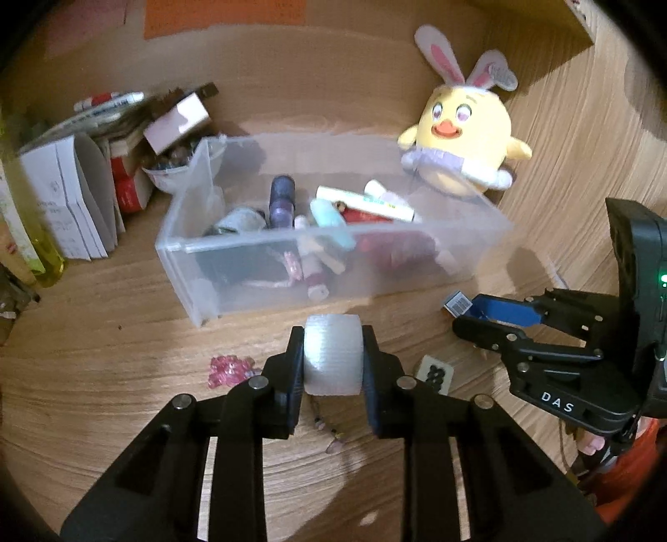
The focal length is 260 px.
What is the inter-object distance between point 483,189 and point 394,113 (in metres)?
0.189

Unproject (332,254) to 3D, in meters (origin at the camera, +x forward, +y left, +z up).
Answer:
(0.149, 0.000, 0.009)

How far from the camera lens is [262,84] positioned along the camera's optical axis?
0.261 metres

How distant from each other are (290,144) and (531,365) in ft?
0.881

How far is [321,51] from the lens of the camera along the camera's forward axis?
0.812ft

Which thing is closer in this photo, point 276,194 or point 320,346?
point 320,346

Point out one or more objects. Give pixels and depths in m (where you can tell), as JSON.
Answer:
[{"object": "white tape roll", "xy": [332, 361], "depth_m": 0.099}, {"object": "clear plastic bin", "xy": [196, 246]}, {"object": "small chain", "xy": [329, 434]}, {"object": "bowl", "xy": [171, 181], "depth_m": 0.220}]

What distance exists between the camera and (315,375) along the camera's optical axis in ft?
0.322

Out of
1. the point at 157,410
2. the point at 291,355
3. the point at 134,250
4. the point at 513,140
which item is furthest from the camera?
the point at 513,140

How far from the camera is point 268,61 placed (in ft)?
0.785

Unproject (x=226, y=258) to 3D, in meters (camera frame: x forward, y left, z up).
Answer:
(0.127, 0.056, 0.006)

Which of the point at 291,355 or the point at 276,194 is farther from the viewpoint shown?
the point at 276,194

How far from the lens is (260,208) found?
10.21 inches

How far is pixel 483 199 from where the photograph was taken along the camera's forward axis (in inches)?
8.03

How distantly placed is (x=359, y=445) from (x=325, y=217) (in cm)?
19.2

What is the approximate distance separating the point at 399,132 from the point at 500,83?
20.2cm

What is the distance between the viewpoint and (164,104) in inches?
6.91

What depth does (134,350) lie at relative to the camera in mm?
138
